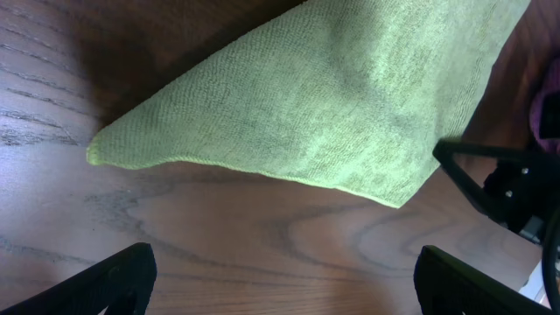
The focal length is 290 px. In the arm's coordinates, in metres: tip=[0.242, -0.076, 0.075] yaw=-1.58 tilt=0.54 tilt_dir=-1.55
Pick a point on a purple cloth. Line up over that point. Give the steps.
Purple cloth: at (535, 114)
Where the gripper would land: (203, 162)
Error right in the picture ≈ 0.416 m
Error up in the picture ≈ -0.028 m (measured in the arm's xy plane; from this camera angle, the point appears above the landing spot)
Picture right, in the arm's axes = (cos(yaw), sin(yaw)) = (cos(-1.58), sin(-1.58)) = (-0.009, -1.000)
Picture up, in the arm's axes = (-sin(yaw), cos(yaw)) = (1.000, -0.009)
Move = error right × picture right + error up × picture up = 0.416 × (-0.009, -1.000) + (-0.028) × (1.000, -0.009) = (-0.032, -0.416) m
Goal = tip + move = (0.242, -0.076) + (-0.032, -0.416) = (0.210, -0.492) m
Distance to move = √((-0.032)² + (-0.416)²) = 0.417 m
Lined up to begin with (within 0.02 m)? 0.417 ≥ 0.02, so no
